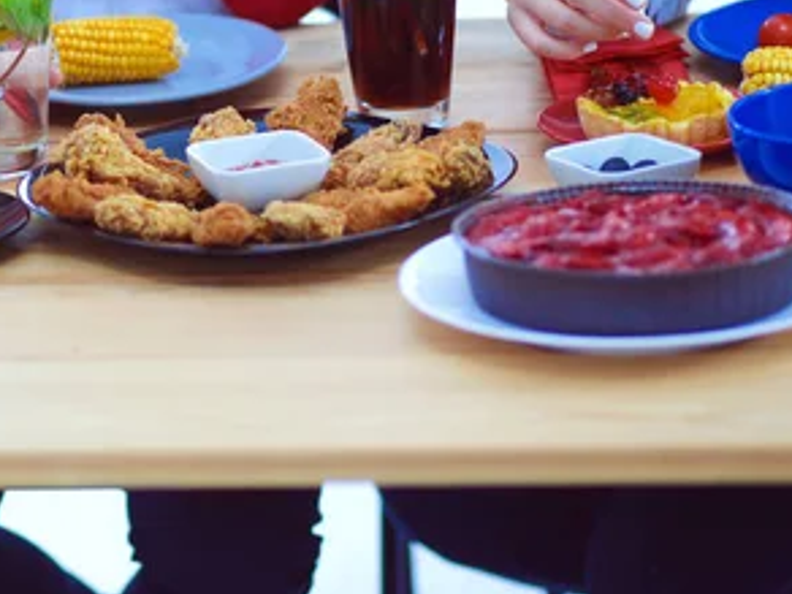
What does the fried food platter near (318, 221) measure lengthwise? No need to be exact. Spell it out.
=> Twenty-eight centimetres
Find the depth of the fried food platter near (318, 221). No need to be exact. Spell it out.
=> One hundred sixty-seven centimetres
